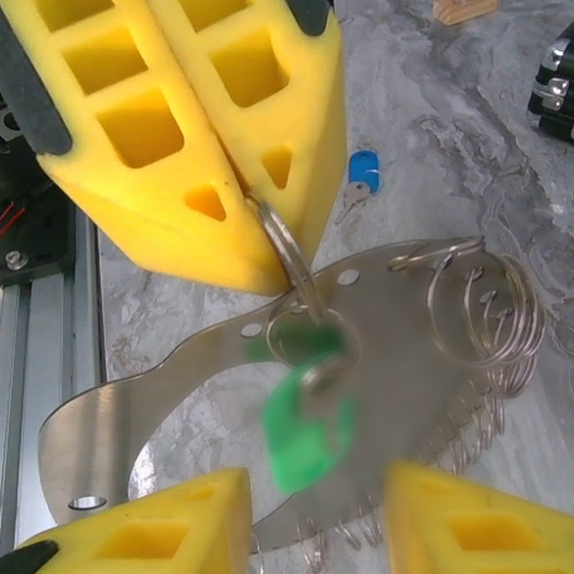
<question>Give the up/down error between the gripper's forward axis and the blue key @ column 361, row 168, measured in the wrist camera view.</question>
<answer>0.6 centimeters up</answer>
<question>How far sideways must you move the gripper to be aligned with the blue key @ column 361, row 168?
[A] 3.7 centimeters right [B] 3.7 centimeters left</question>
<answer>A</answer>
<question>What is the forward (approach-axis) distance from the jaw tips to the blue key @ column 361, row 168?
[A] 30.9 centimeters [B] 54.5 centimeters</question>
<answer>A</answer>
